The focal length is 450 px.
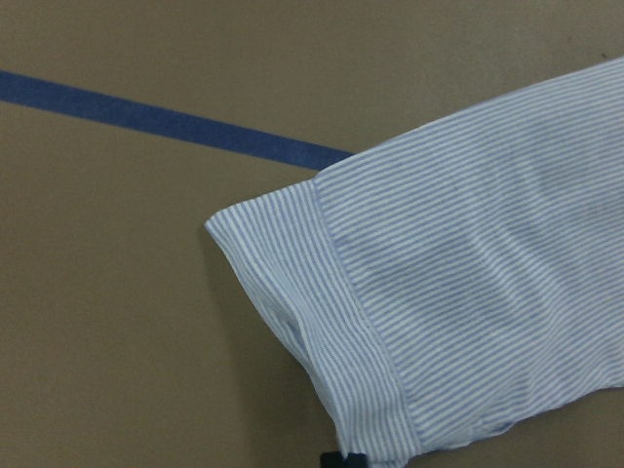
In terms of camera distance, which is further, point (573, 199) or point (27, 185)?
point (573, 199)

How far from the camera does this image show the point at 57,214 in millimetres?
150

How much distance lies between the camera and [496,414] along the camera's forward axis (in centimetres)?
17.6

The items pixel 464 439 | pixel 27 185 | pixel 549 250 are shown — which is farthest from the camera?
pixel 549 250

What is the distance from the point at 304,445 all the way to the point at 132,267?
8.9cm

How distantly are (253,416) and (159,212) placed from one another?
0.08m

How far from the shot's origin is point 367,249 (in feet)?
0.57

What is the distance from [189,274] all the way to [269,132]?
0.06 m

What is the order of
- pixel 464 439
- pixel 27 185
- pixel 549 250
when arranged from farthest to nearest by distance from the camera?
1. pixel 549 250
2. pixel 464 439
3. pixel 27 185

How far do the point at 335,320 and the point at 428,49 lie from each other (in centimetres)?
11.9

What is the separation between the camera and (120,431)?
5.92 inches

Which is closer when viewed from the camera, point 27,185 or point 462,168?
point 27,185

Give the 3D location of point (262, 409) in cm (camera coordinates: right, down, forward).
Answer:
(-1.8, 6.2, 16.3)

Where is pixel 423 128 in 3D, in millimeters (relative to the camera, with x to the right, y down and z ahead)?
(46, -45, 187)

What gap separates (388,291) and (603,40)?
164 millimetres

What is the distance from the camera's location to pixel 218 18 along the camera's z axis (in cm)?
16.7

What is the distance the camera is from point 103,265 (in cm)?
15.2

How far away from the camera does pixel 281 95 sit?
6.77 inches

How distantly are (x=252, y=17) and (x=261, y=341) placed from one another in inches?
4.77

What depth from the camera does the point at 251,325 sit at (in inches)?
6.46

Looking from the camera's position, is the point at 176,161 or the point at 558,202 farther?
the point at 558,202

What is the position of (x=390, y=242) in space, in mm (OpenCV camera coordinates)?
(30, 2, 177)

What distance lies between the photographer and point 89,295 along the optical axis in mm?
151
